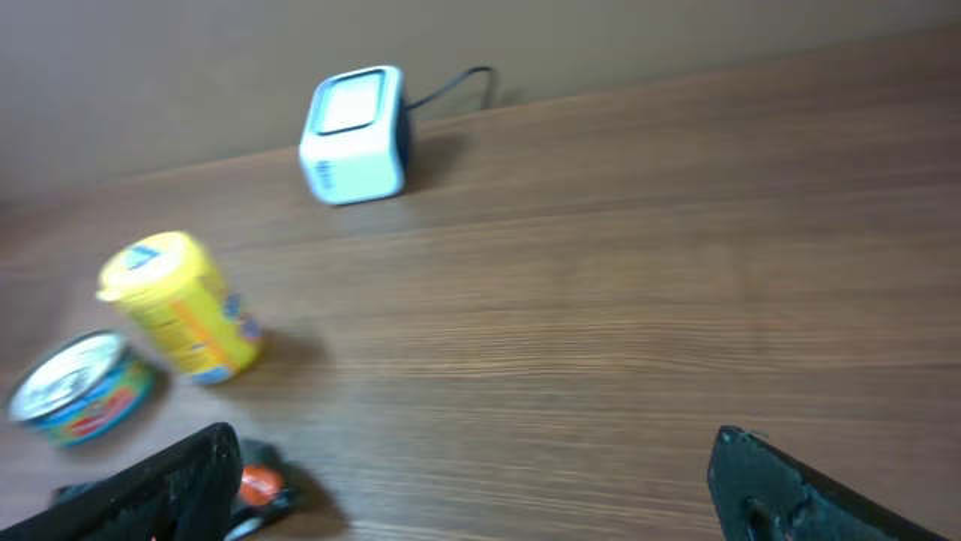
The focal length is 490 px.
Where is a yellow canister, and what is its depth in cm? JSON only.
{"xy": [165, 286], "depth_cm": 27.5}
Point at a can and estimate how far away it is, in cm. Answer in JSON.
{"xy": [81, 389], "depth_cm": 30.3}
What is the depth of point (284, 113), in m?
0.636
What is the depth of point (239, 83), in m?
0.616
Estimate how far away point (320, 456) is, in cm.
26.1
